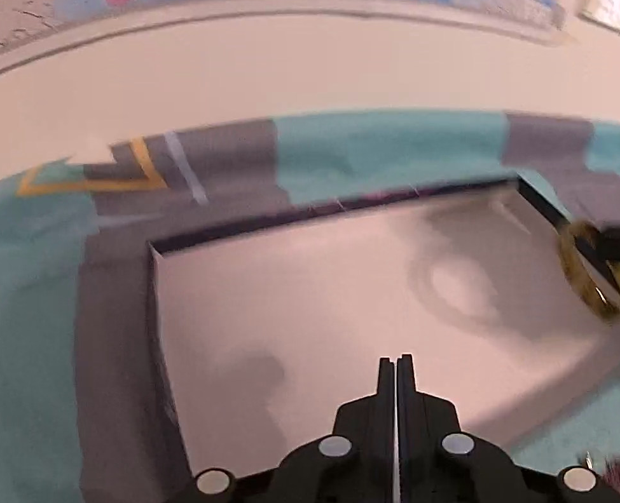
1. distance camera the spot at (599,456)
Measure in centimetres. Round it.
15 centimetres.
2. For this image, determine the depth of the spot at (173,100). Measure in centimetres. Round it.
30 centimetres.
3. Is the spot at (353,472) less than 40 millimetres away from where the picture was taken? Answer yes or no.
No.
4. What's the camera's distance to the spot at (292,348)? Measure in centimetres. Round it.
21 centimetres.
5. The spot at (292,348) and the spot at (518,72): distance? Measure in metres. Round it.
0.38 metres.
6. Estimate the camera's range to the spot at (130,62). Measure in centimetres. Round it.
26 centimetres.
